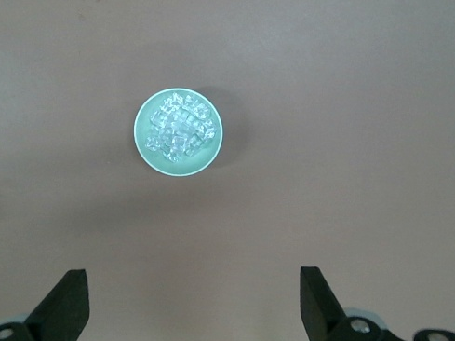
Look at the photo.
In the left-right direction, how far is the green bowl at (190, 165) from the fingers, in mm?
Left: 29 millimetres.
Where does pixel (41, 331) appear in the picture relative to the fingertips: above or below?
Below.
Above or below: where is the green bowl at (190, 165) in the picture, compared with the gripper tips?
Above.
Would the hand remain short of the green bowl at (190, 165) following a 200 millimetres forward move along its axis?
Yes.
